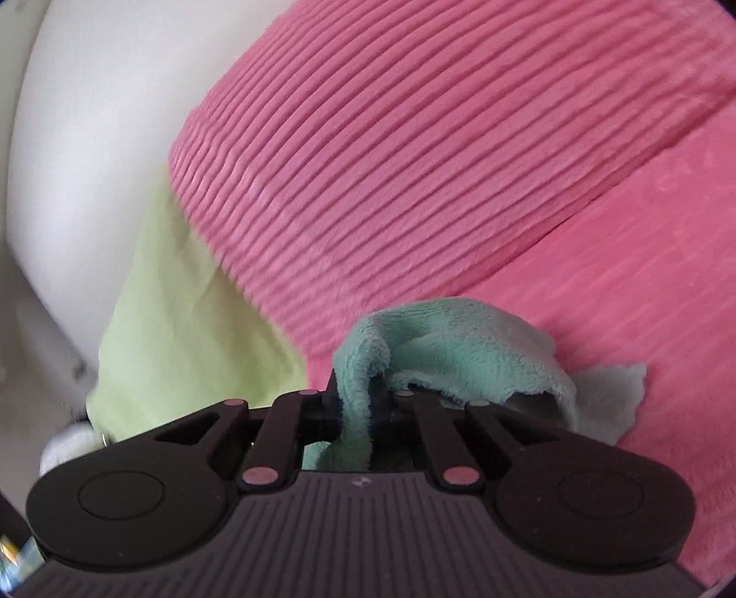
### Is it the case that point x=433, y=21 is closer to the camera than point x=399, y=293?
Yes.

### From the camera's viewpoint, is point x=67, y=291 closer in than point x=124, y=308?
No.

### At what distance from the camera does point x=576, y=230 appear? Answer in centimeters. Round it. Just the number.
27

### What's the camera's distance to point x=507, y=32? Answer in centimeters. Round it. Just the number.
23

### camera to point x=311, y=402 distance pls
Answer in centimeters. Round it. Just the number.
10

